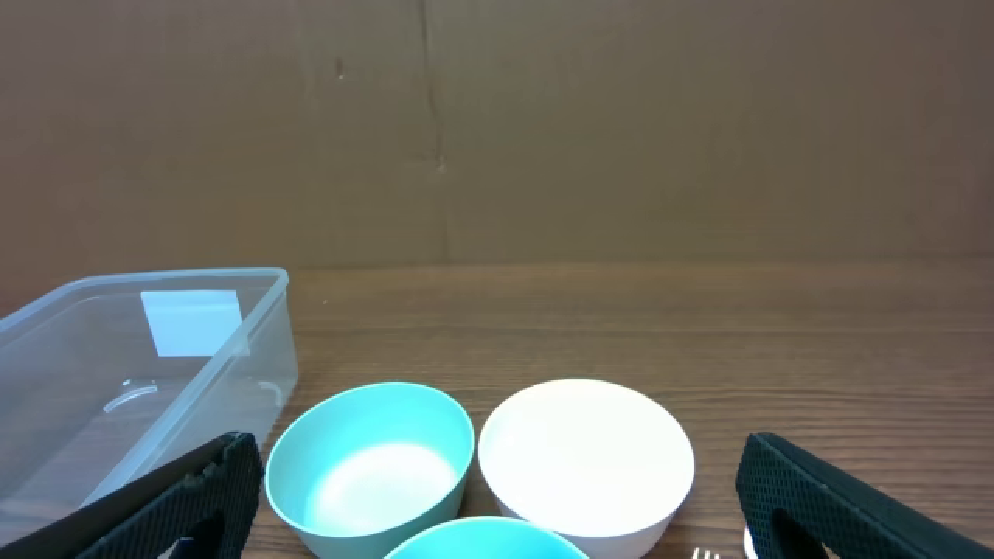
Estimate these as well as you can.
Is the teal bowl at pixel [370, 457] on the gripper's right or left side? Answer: Left
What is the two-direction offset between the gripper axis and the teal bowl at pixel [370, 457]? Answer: Left by 8.6 cm, down by 18.7 cm
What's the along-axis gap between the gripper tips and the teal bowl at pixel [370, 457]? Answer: Roughly 19.3 cm
